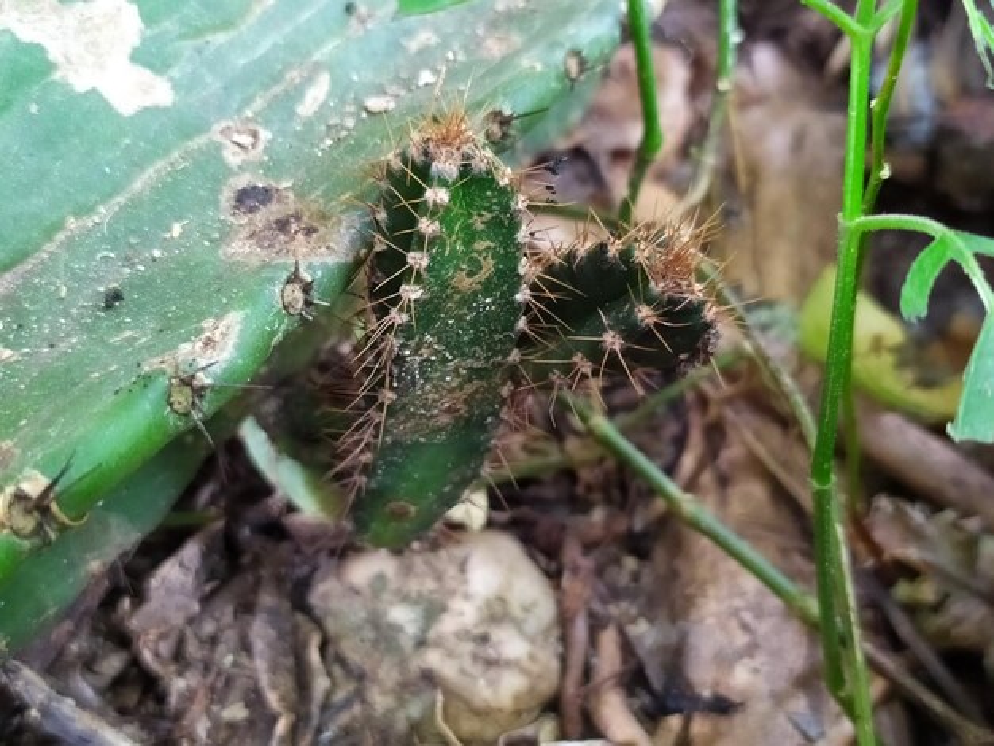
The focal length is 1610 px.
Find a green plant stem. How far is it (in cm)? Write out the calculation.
Pixel: (694, 513)
Edges: (564, 396), (815, 618)
Size in the image = sqrt((815 - 564)^2 + (618 - 396)^2) = 335 px
Actual size ≈ 5.7 cm
Distance from the camera = focal length * actual size / size in the image = 1610 * 5.7 / 335 = 27.4 cm
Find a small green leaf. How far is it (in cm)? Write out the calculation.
Pixel: (923, 278)
Edges: (905, 318), (943, 237)
Size in the image = sqrt((943 - 905)^2 + (318 - 237)^2) = 89 px
Actual size ≈ 1.2 cm
Distance from the camera = focal length * actual size / size in the image = 1610 * 1.2 / 89 = 21.7 cm
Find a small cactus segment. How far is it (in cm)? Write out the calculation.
Pixel: (432, 332)
Edges: (400, 545), (464, 116)
Size in the image = sqrt((464 - 400)^2 + (545 - 116)^2) = 434 px
Actual size ≈ 6.3 cm
Distance from the camera = focal length * actual size / size in the image = 1610 * 6.3 / 434 = 23.4 cm
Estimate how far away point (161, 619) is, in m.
0.26
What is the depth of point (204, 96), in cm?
24.6
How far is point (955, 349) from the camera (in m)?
0.32
